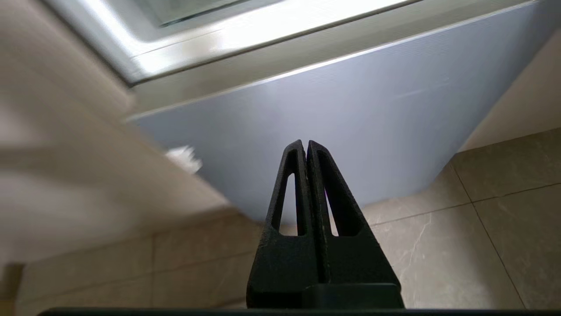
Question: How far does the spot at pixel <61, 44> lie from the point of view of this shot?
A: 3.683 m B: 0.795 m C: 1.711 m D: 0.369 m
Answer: D: 0.369 m

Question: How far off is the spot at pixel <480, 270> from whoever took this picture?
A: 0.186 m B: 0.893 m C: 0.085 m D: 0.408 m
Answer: B: 0.893 m

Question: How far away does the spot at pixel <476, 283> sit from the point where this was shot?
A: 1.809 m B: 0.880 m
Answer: B: 0.880 m

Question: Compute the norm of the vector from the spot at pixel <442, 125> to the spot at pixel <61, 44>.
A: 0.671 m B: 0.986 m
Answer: A: 0.671 m

